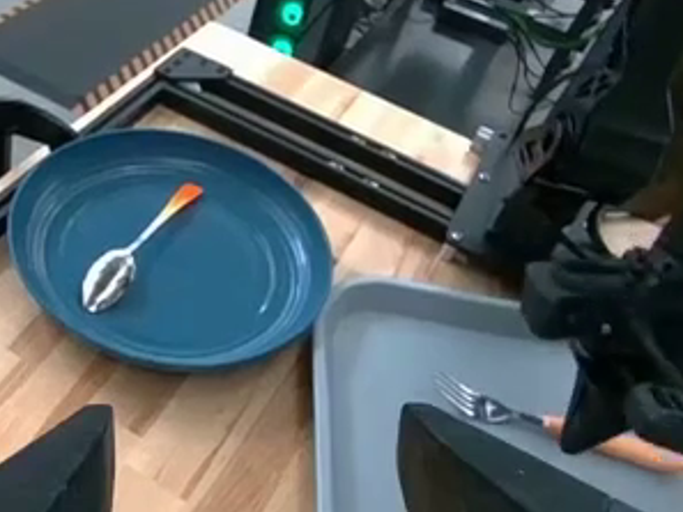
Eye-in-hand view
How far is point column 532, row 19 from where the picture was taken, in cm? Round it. 283 cm
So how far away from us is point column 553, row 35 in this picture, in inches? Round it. 110 in
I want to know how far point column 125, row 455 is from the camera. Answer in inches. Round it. 18 in
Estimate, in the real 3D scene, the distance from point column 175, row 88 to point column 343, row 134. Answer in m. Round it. 0.17 m
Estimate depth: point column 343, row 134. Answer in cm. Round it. 76 cm
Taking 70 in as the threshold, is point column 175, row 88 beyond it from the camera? no
